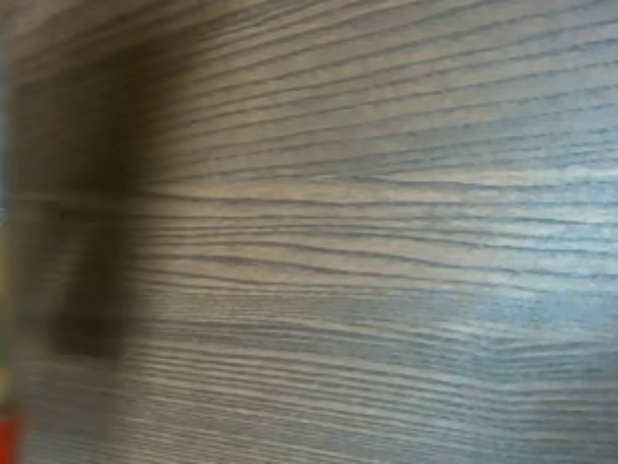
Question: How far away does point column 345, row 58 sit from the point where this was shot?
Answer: Approximately 332 millimeters.

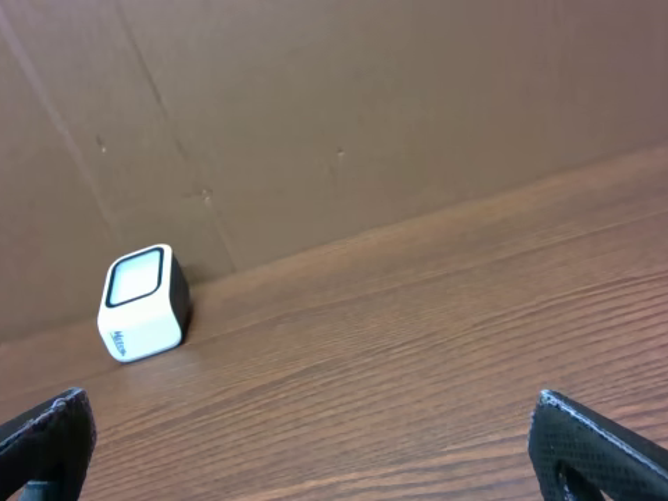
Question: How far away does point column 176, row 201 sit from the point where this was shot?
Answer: Approximately 623 millimeters.

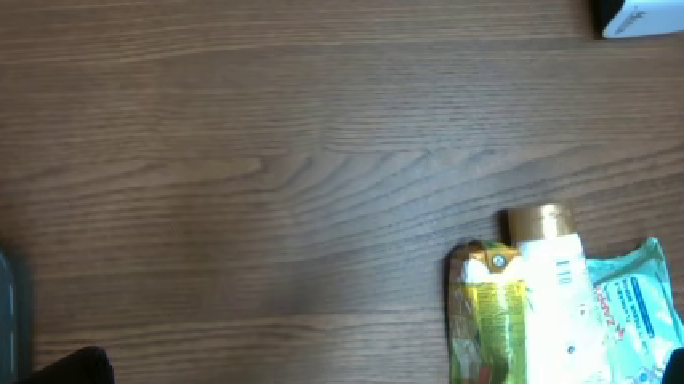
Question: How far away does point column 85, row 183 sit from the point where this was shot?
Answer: Approximately 407 millimeters.

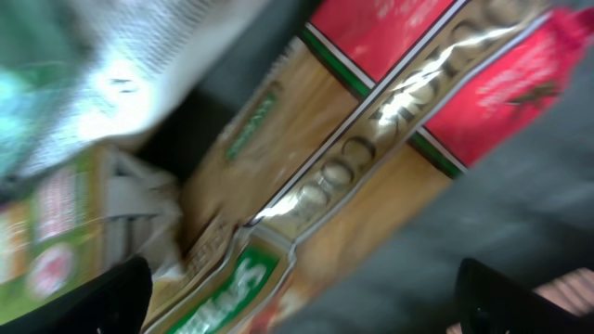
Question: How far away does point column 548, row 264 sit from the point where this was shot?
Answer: Approximately 128 millimeters.

